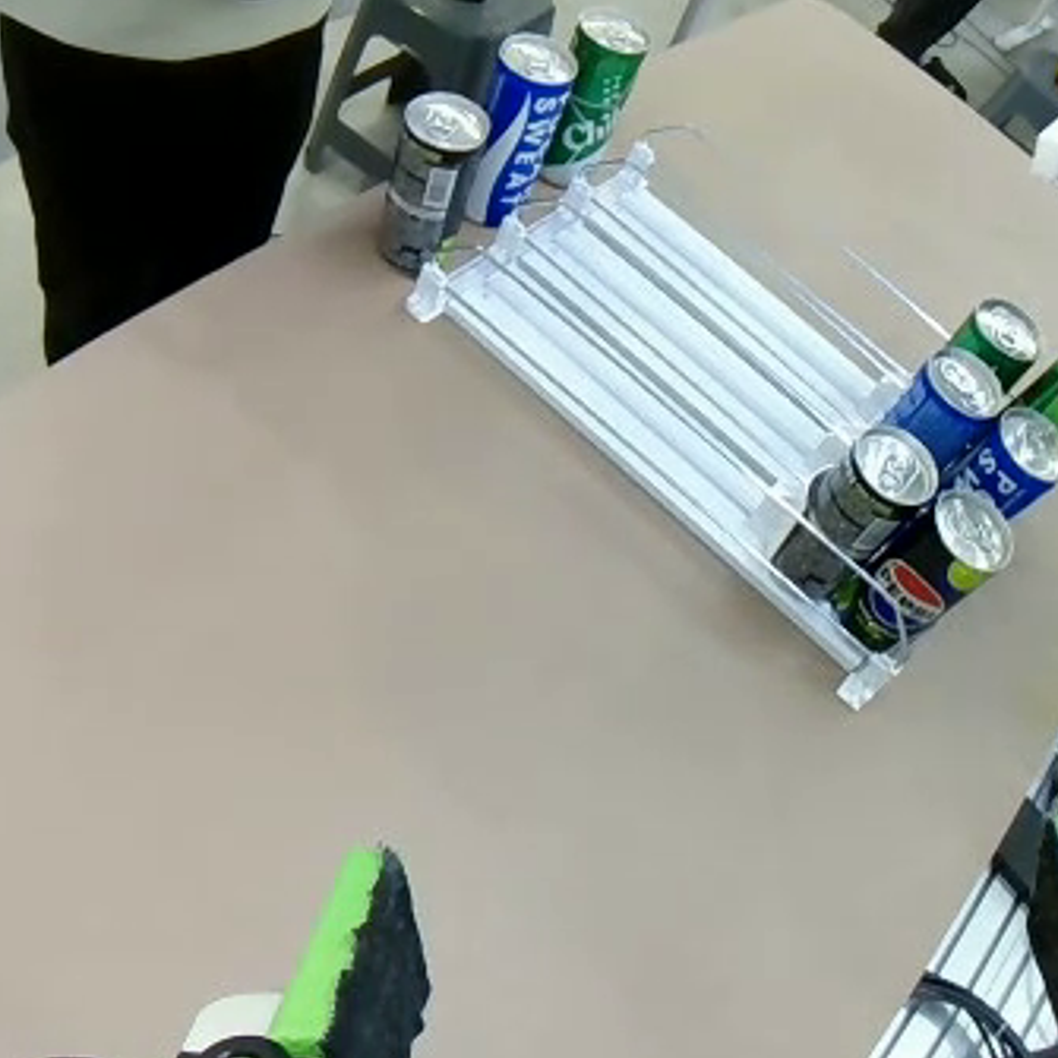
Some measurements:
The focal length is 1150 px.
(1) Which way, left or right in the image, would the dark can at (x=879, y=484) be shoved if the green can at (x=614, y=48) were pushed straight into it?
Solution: right
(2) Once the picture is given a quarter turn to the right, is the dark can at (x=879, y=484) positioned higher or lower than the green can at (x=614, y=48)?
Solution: lower
